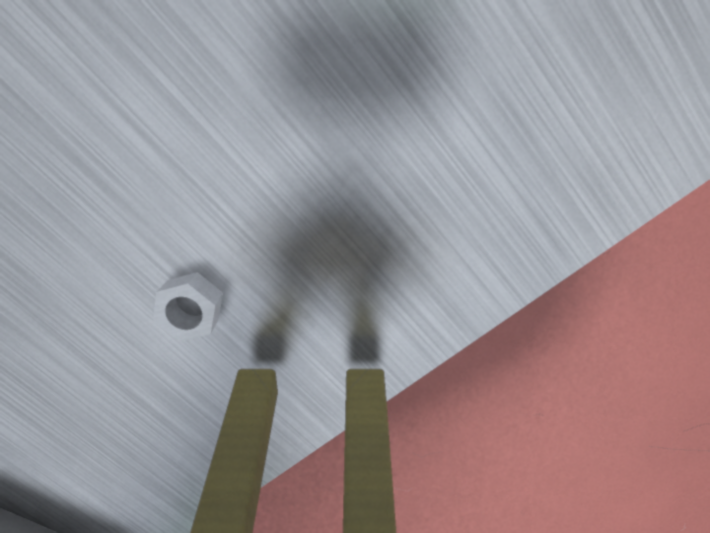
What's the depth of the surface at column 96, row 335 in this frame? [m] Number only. 0.115
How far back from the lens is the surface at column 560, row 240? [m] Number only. 0.105
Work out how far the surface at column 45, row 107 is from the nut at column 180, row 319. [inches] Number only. 2.0
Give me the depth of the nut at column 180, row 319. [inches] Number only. 4.3
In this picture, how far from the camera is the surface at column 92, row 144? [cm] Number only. 9.8
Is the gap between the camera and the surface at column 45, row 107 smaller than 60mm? No.
